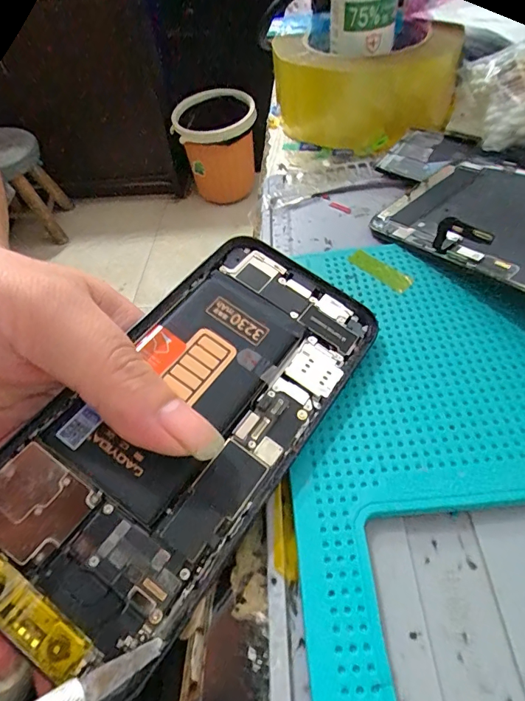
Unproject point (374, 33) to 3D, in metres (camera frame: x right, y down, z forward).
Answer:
(0.068, -0.193, 0.260)

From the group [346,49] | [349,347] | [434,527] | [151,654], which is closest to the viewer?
[151,654]

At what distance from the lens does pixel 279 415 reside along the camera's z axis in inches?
5.61

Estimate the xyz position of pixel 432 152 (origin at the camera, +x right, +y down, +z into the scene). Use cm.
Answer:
(9.5, -11.0, 23.7)

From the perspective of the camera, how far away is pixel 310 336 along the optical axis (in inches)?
6.26

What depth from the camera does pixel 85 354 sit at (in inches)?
4.74

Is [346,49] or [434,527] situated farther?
[346,49]

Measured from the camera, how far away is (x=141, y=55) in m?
1.293

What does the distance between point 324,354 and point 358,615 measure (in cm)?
8.1

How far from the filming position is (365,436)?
0.468 feet

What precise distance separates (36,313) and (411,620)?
133 millimetres

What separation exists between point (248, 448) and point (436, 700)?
0.258 feet

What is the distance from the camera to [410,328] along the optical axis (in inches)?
6.65

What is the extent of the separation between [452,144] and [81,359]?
236mm

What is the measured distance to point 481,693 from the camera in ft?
0.348

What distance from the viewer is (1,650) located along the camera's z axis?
0.351 ft

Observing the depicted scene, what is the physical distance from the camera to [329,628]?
0.366ft

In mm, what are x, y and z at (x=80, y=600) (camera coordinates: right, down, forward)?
(-49, 67, 114)

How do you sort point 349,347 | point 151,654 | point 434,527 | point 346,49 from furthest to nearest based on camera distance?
point 346,49 → point 349,347 → point 434,527 → point 151,654

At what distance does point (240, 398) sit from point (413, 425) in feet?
0.194

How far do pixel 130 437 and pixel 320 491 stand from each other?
0.060m

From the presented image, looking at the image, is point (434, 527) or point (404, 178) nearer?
point (434, 527)

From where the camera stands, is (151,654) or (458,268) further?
(458,268)
